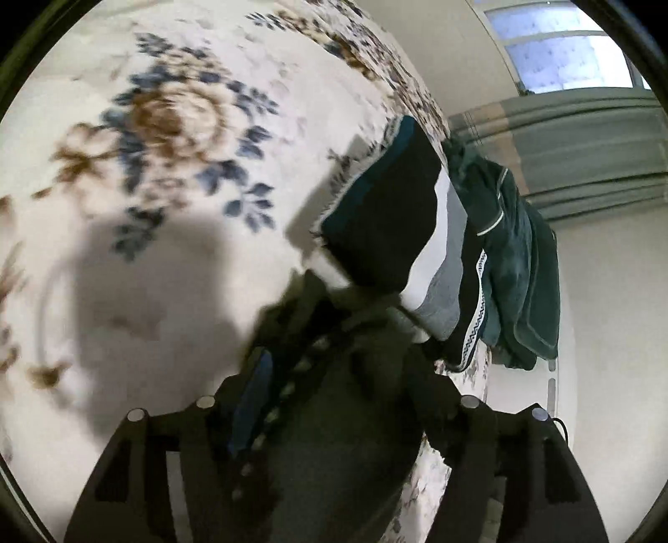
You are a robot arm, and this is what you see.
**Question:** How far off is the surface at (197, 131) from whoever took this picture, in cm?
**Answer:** 15.5 cm

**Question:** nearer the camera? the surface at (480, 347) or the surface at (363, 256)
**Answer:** the surface at (363, 256)

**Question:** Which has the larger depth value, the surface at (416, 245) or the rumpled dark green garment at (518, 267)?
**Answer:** the rumpled dark green garment at (518, 267)

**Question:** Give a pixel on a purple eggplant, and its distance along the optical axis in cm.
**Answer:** not visible

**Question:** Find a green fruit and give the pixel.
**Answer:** green fruit not visible

